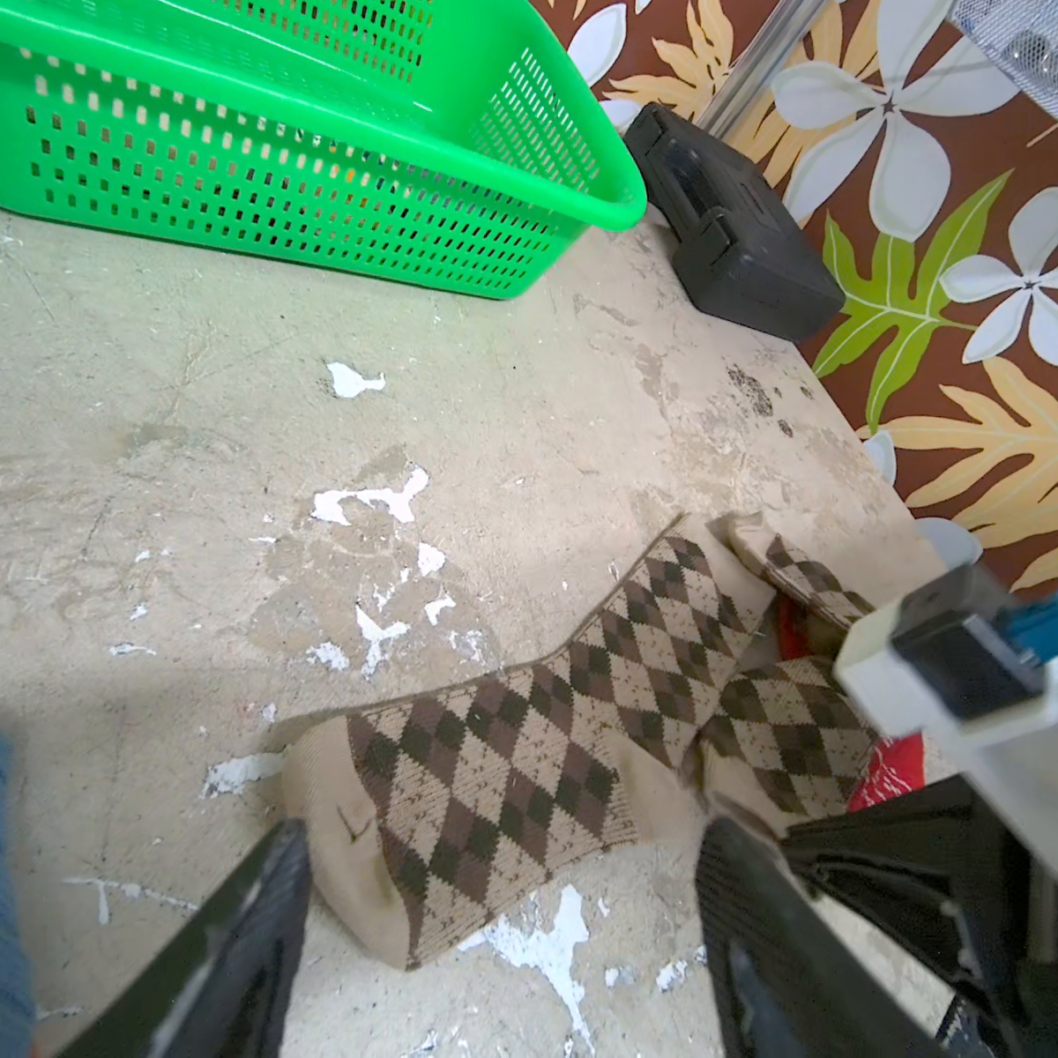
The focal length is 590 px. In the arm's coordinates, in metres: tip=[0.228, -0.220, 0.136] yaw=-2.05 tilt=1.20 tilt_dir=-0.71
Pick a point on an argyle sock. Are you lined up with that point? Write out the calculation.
Argyle sock: pixel (451, 791)
Where the gripper would land if lowered straight down: (310, 934)
Error right in the picture: about 0.041 m
Error up in the picture: about 0.042 m
Picture right, in the arm's axes = (cos(yaw), sin(yaw)) = (cos(-2.05), sin(-2.05)) = (-0.461, -0.887)
Picture up, in the arm's axes = (-sin(yaw), cos(yaw)) = (0.887, -0.461)
Move = error right * picture right + error up * picture up = 0.041 * (-0.461, -0.887) + 0.042 * (0.887, -0.461) = (0.018, -0.056) m
Target = tip + move = (0.228, -0.220) + (0.018, -0.056) = (0.246, -0.276) m
Length of the move = sqrt(0.018^2 + (-0.056)^2) = 0.059 m
Lined up (within 0.02 m)? 0.059 >= 0.02, so no
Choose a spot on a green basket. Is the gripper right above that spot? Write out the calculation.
Green basket: pixel (375, 137)
Where the gripper would land if lowered straight down: (310, 934)
Error right in the picture: about -0.051 m (measured parallel to the ground, though from here the point appears right of the landing spot)
Error up in the picture: about 0.243 m
Picture right, in the arm's axes = (cos(yaw), sin(yaw)) = (cos(-2.05), sin(-2.05)) = (-0.461, -0.887)
Picture up, in the arm's axes = (-sin(yaw), cos(yaw)) = (0.887, -0.461)
Move = error right * picture right + error up * picture up = -0.051 * (-0.461, -0.887) + 0.243 * (0.887, -0.461) = (0.239, -0.067) m
Target = tip + move = (0.228, -0.220) + (0.239, -0.067) = (0.467, -0.287) m
Length of the move = sqrt(0.239^2 + (-0.067)^2) = 0.248 m
Lined up (within 0.02 m)? 0.248 >= 0.02, so no
